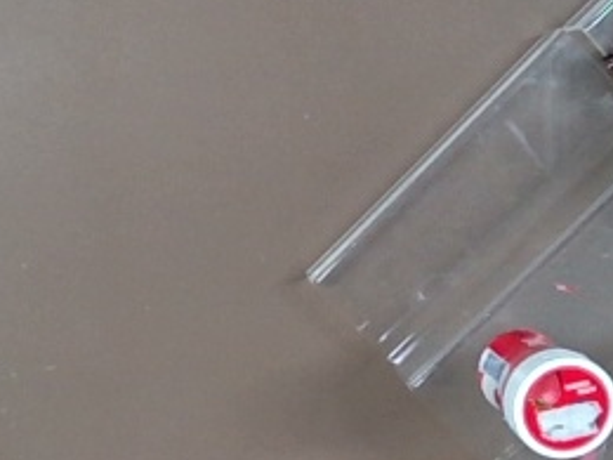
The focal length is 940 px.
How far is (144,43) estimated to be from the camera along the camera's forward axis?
0.602m

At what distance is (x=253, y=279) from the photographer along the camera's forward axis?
62.0 centimetres

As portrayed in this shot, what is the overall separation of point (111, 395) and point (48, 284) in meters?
0.086

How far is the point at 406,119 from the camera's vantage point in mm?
613

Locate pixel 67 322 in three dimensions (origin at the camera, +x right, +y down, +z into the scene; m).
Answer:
(-0.161, 0.062, 0.617)

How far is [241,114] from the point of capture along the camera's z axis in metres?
0.610

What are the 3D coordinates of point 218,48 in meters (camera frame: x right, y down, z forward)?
(-0.057, -0.116, 0.604)

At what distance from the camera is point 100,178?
61.0 centimetres

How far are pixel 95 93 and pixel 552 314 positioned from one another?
0.332m

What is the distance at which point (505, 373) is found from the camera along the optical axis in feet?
1.481

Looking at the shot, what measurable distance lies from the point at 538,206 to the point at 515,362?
0.198 m

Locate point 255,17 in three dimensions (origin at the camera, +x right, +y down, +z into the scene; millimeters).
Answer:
(-33, -135, 603)

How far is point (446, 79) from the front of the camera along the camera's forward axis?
2.005 feet

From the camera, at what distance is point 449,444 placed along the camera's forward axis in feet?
2.093

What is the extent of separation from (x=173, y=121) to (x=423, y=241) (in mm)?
181

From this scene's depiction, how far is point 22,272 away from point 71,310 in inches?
1.64

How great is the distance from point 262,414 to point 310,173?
0.164 meters

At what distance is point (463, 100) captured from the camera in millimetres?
612
